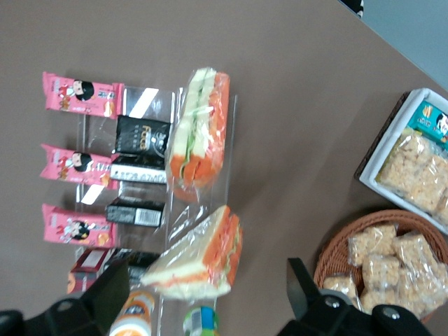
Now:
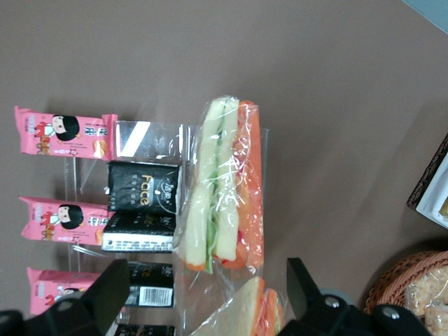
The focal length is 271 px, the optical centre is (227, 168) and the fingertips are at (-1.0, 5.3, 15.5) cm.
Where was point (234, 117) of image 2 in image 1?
[211, 80]
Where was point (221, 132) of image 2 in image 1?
[202, 89]
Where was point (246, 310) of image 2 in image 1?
[214, 225]
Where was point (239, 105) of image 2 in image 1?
[216, 73]
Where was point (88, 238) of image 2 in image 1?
[94, 180]
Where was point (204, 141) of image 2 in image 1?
[189, 93]
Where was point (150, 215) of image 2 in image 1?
[146, 157]
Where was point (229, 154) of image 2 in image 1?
[206, 101]
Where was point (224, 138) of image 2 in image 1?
[203, 92]
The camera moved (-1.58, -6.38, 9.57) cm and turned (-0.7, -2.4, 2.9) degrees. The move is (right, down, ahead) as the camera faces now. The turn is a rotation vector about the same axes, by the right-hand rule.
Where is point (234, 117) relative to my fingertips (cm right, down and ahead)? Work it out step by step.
Same point in image 1: (211, 80)
Lens distortion: small
Without the rotation = (211, 80) rotated by (0.7, 2.4, -2.9) degrees = (218, 77)
Parallax in y = 77 - 117 = -40 px
Pixels from centre = 77 - 168 = -91 px
Depth = (focal length * move down - pixels from centre * move ahead) / parallax = (271 * (-6.38) - (-91) * 9.57) / (-40) = (-1728.98 - (-870.87)) / (-40) = -858.11 / (-40) = 21.5 cm
Right of the camera = (x - centre x) * depth / focal length = (234 - 227) * 21.5 / 271 = 0.6 cm
Down from the camera = (y - centre y) * depth / focal length = (117 - 168) * 21.5 / 271 = -4.0 cm
From the fingertips = (right, down, depth) - fingertips = (0.6, -4.0, 21.5) - (-1.0, 5.3, 15.5) = (1.6, -9.3, 6.0) cm
Would the fingertips close on that exact spot? no
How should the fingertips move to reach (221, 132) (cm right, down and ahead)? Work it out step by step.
Same point in image 1: (202, 89)
Lens distortion: small
Without the rotation = (202, 89) rotated by (0.7, 2.4, -2.9) degrees = (209, 87)
Parallax in y = 87 - 132 = -45 px
Pixels from centre = 87 - 168 = -81 px
Depth = (focal length * move down - pixels from centre * move ahead) / parallax = (271 * (-6.38) - (-81) * 9.57) / (-45) = (-1728.98 - (-775.17)) / (-45) = -953.81 / (-45) = 21.2 cm
Right of the camera = (x - centre x) * depth / focal length = (221 - 227) * 21.2 / 271 = -0.5 cm
Down from the camera = (y - centre y) * depth / focal length = (132 - 168) * 21.2 / 271 = -2.8 cm
From the fingertips = (right, down, depth) - fingertips = (-0.5, -2.8, 21.2) - (-1.0, 5.3, 15.5) = (0.5, -8.1, 5.7) cm
Would the fingertips close on that exact spot? no
